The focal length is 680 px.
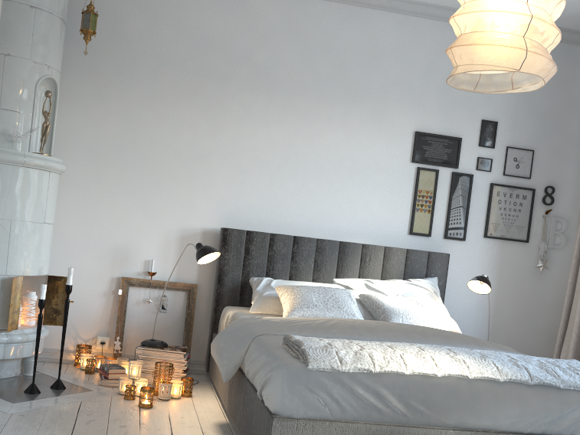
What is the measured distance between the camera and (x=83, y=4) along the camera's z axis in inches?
181

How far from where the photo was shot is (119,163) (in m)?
4.64

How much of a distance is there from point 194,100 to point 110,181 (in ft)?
2.66

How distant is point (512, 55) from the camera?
80.8 inches

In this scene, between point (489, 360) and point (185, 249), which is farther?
point (185, 249)

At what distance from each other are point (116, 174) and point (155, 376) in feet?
4.80

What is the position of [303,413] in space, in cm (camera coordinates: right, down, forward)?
(5, 78, 267)

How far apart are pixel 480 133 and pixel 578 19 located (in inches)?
40.3

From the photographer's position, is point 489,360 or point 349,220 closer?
point 489,360

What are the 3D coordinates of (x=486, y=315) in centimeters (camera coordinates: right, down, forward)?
(150, 75, 525)

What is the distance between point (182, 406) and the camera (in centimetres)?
381

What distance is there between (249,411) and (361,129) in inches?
101

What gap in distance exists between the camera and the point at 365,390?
2717mm

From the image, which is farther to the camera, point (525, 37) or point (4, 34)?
point (4, 34)

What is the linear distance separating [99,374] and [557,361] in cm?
265

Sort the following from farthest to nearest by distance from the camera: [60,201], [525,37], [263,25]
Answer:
[263,25]
[60,201]
[525,37]

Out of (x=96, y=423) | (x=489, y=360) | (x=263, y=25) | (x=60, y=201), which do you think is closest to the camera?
(x=489, y=360)

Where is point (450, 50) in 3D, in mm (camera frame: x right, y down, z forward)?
(500, -518, 2183)

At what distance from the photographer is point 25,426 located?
10.1 ft

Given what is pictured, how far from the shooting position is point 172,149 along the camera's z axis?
4723 mm

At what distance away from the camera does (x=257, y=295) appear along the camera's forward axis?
4363 mm

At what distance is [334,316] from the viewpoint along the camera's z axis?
4053mm

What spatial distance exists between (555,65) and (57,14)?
2987mm
